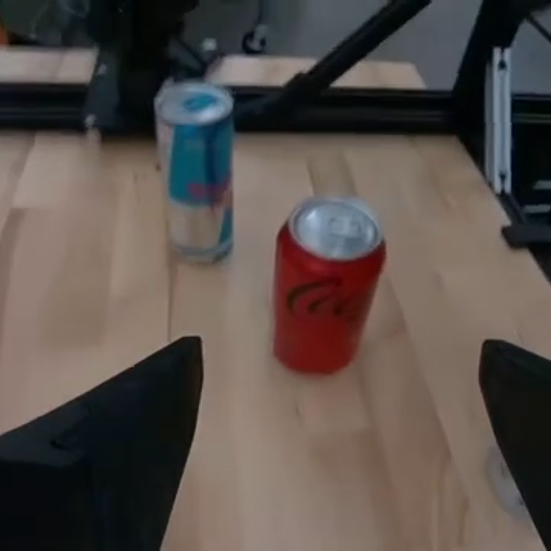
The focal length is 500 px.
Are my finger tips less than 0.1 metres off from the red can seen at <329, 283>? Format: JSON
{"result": false}
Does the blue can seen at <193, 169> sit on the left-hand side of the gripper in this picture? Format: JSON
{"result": true}
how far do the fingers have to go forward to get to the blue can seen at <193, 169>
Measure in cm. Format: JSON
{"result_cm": 25.5}
